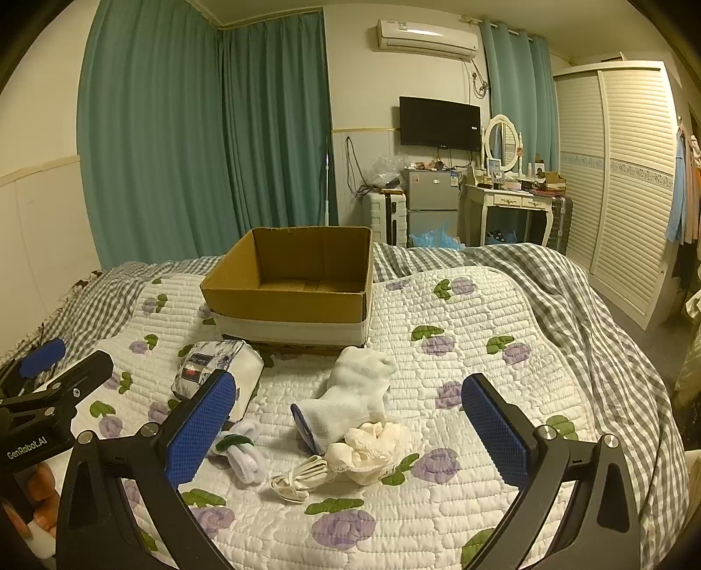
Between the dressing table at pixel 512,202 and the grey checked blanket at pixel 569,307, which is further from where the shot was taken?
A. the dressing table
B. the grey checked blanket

A. the dressing table

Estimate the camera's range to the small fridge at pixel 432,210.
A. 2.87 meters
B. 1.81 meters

B. 1.81 meters

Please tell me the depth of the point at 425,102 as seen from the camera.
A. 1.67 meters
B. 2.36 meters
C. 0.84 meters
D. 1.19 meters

A. 1.67 meters

